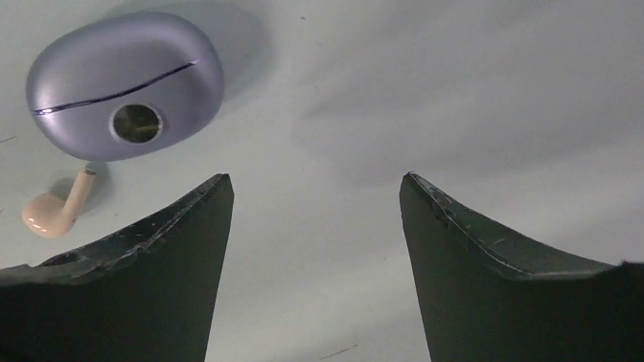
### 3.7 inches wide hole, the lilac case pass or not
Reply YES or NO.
YES

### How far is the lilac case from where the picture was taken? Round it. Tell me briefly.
Estimated at 5 inches.

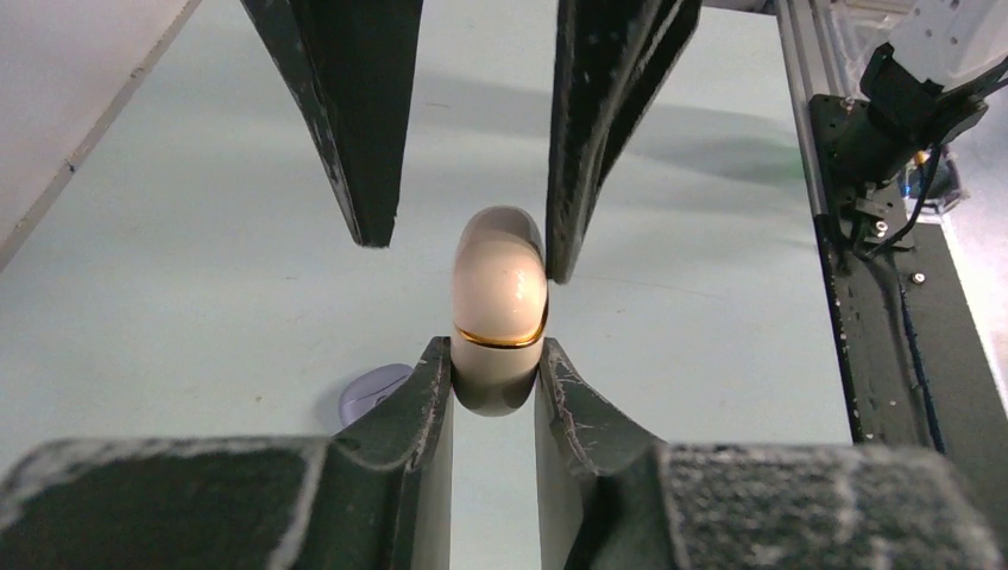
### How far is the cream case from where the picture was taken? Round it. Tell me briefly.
Estimated at 4 inches.

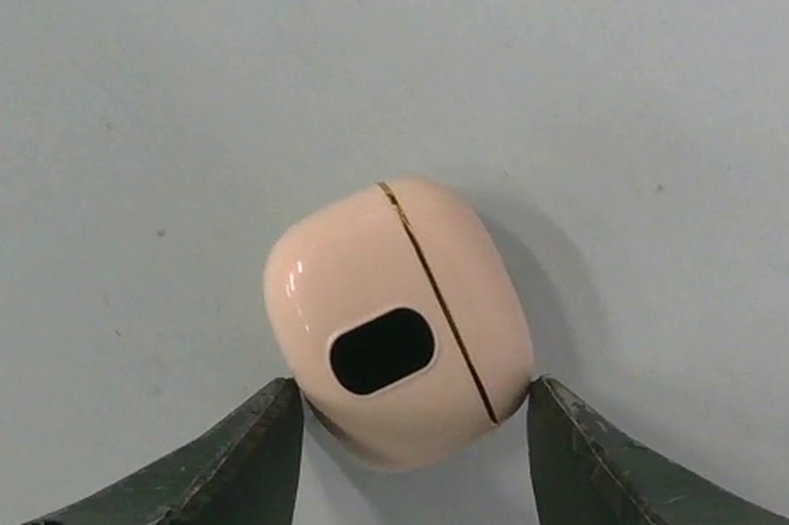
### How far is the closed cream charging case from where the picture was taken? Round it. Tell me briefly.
Estimated at 5 inches.

